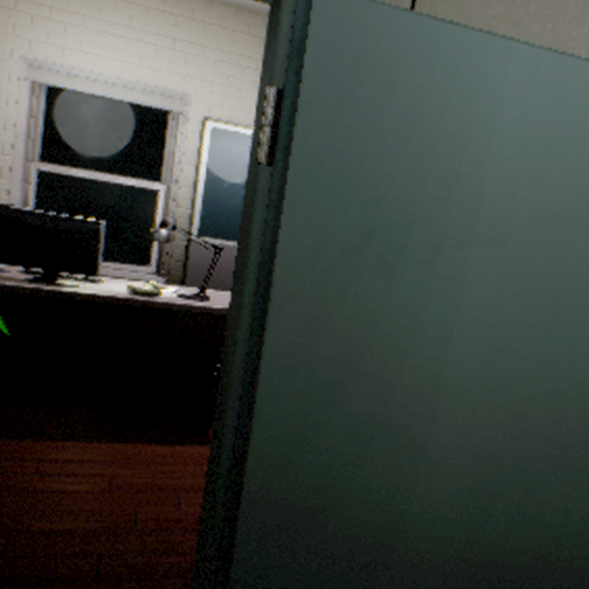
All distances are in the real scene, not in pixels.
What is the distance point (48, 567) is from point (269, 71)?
218cm

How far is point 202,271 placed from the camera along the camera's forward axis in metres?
6.16

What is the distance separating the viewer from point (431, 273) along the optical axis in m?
1.67

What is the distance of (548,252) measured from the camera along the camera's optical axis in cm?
169

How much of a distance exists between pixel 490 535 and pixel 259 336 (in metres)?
0.86

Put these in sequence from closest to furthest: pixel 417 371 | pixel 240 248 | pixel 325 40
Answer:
pixel 325 40 → pixel 417 371 → pixel 240 248

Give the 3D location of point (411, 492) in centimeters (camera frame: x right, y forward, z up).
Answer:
(32, 174, -53)

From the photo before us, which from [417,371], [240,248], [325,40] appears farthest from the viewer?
[240,248]

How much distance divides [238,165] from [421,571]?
15.6 ft

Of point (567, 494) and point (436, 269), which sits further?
point (567, 494)

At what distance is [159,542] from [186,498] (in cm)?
48

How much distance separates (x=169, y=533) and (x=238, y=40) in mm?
4760

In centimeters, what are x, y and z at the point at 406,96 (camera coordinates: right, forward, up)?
(28, 160, 48)

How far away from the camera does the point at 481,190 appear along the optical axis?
1.65m

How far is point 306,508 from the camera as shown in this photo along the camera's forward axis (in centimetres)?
172

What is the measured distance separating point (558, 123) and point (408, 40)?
1.45 ft

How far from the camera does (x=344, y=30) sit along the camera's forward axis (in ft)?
5.15

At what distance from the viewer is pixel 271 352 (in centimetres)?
165

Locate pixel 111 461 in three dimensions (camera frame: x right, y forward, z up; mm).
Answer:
(-986, 3971, -946)

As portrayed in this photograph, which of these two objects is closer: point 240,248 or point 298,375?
point 298,375

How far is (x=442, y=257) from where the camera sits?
1664 millimetres

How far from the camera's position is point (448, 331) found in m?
1.69
